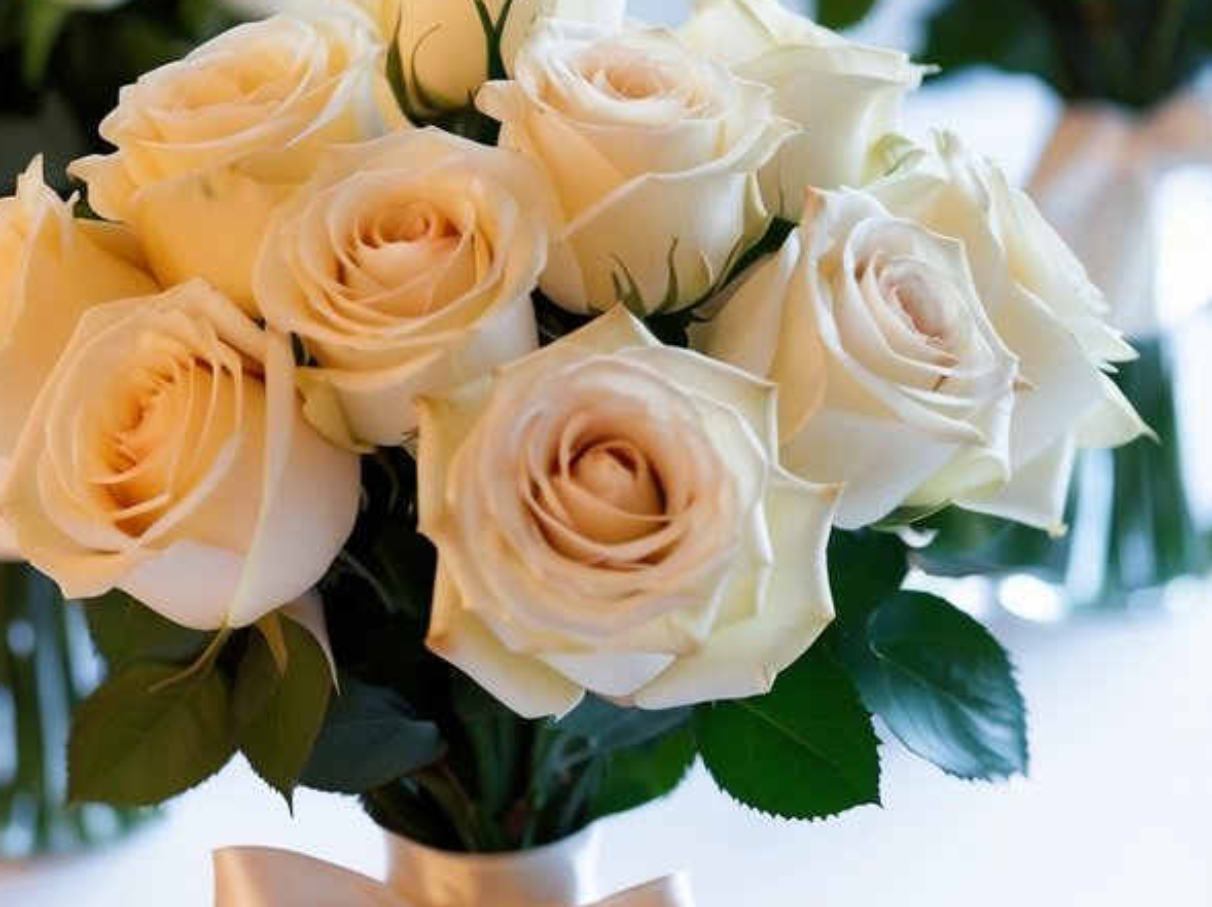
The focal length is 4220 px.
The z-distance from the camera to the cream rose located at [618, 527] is 771 millimeters.
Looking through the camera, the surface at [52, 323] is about 845 millimeters away.
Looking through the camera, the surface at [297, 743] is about 819 millimeters away.
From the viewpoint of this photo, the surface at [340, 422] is 812 millimeters away.
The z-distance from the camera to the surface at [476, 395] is 785 millimeters.
